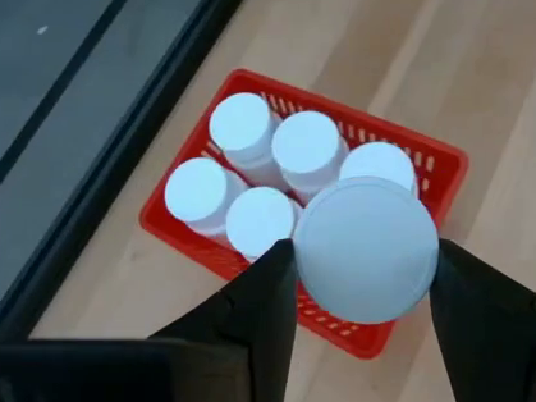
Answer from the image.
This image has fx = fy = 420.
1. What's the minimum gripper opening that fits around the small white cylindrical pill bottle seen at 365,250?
Maybe 3.3 cm.
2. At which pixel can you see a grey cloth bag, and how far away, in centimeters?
I can't find the grey cloth bag in this picture.
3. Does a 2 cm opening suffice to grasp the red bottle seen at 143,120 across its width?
I can't see the red bottle here.
